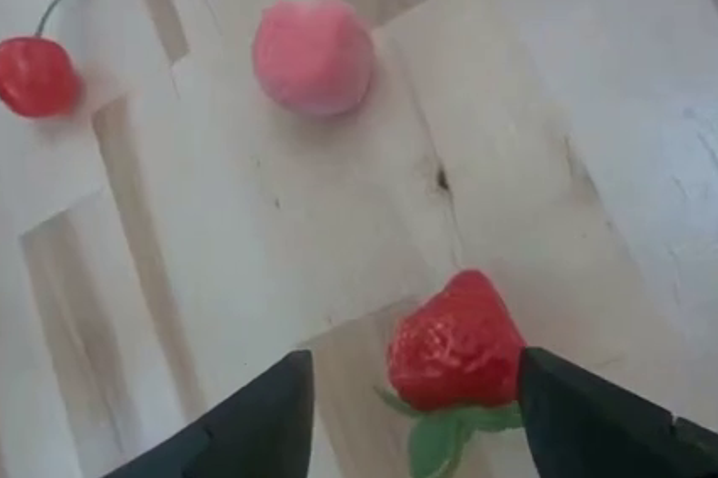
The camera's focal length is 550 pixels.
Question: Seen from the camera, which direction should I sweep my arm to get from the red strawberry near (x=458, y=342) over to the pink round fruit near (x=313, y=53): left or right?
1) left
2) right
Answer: 1

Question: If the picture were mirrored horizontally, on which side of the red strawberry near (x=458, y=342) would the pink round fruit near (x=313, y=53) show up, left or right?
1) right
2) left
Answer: 1

